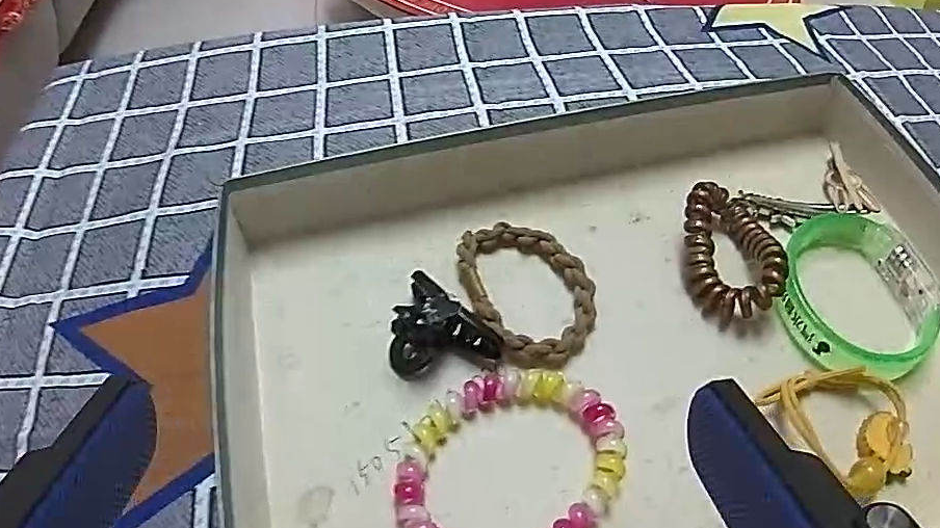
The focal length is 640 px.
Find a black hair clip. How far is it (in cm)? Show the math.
Location: (431, 325)
Endpoints: (403, 378), (464, 306)
Span in pixels = √((464 − 403)² + (378 − 306)²) = 94 px
True span ≈ 3.1 cm
Depth = focal length × true span ÷ span in pixels = 640 × 3.1 ÷ 94 = 21.1 cm
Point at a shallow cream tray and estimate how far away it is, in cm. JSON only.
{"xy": [233, 424], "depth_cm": 18.0}
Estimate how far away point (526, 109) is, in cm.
30.7
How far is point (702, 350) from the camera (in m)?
0.204
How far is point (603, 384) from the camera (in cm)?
20.0
